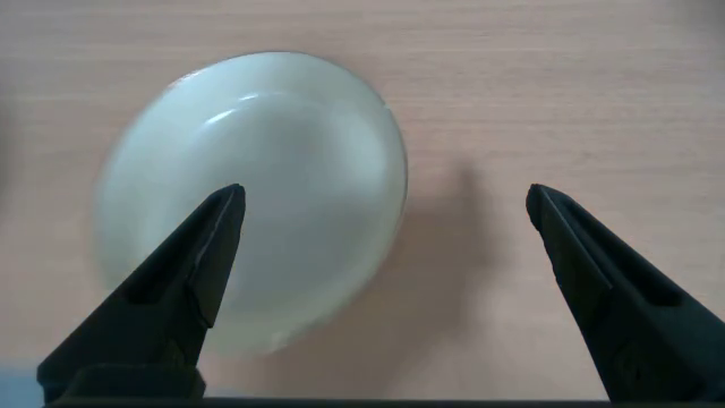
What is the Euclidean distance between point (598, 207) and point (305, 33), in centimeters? 20.0cm
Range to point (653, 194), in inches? 6.8in
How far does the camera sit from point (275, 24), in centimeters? 25.1cm
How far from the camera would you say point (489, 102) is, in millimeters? 205mm
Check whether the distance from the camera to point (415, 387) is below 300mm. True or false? True
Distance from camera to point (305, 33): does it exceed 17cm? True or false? True
